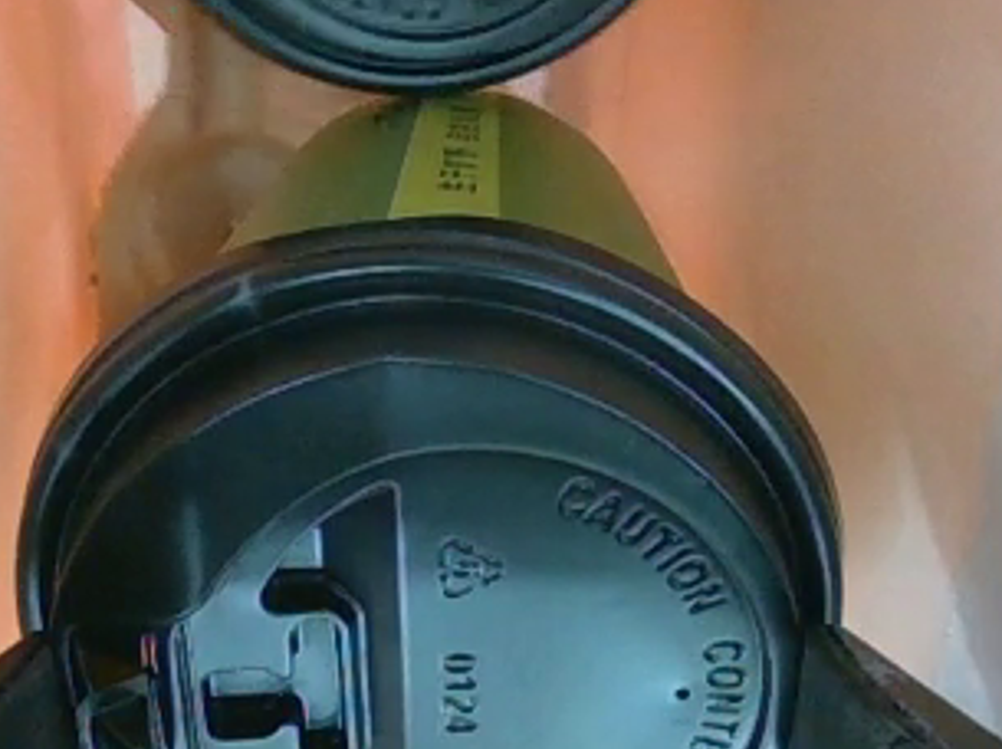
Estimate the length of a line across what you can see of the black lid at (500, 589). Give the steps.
Physical span ≈ 8.1 cm
Endpoints: (24, 589), (832, 589)
Span in pixels = 832 - 24 = 808 px
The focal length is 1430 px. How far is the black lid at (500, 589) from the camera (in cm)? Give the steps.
Distance = focal length × physical span / span in pixels = 1430 × 8.1 / 808 = 14.3 cm
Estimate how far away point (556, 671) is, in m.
0.141
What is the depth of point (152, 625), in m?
0.138
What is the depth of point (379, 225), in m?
0.137
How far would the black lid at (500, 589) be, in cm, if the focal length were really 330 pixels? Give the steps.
Distance = focal length × physical span / span in pixels = 330 × 8.1 / 808 = 3.3 cm
